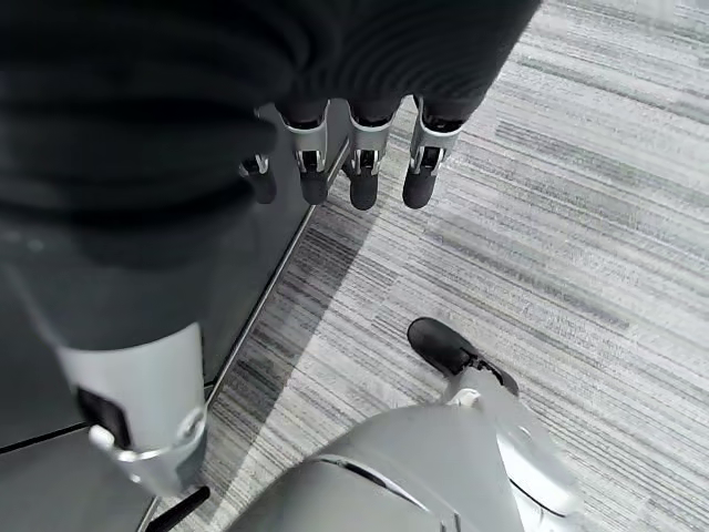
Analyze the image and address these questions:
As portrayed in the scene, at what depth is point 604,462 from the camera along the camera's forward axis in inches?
19.98

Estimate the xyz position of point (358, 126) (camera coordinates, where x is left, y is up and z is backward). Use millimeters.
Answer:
(-8, 60, -134)

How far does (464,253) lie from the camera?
59.7 centimetres

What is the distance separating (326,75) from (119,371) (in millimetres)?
73

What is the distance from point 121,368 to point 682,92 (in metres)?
0.796

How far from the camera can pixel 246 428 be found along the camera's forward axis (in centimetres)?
68.3

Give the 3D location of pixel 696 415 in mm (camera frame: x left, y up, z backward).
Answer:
(-500, -184, -481)

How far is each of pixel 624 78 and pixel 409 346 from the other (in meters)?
0.552

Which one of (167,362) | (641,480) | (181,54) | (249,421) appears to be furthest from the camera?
(249,421)

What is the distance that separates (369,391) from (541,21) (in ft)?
2.332

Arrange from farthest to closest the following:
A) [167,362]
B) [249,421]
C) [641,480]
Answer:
[249,421]
[641,480]
[167,362]

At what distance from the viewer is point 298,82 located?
70 millimetres

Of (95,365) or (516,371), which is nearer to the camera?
(95,365)

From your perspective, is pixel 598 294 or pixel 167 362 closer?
pixel 167 362

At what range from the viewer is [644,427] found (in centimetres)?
49.8

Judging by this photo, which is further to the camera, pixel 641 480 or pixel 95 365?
pixel 641 480

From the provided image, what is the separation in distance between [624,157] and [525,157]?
139 millimetres

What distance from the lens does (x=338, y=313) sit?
25.72 inches

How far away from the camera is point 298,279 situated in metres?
0.688

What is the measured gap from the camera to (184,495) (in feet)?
2.220

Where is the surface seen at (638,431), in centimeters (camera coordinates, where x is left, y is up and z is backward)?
(-43.1, -21.3, -49.9)

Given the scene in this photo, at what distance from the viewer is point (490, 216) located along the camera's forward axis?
0.592 meters

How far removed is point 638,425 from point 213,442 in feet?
2.360
